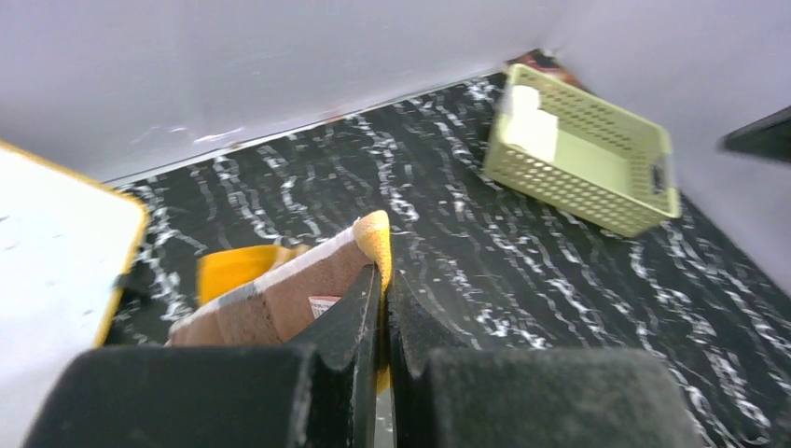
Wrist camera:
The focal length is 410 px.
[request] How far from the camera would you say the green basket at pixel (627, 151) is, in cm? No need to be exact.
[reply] 74 cm
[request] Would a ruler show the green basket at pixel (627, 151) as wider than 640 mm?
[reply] Nope
